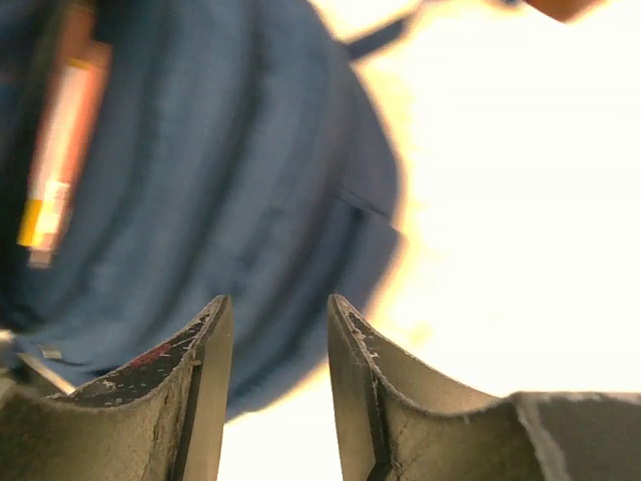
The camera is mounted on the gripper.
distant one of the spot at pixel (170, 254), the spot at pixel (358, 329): The spot at pixel (170, 254)
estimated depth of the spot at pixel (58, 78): 9 in
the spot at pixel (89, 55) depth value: 9 in
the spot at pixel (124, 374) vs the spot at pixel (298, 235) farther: The spot at pixel (298, 235)
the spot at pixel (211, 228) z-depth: 8 in
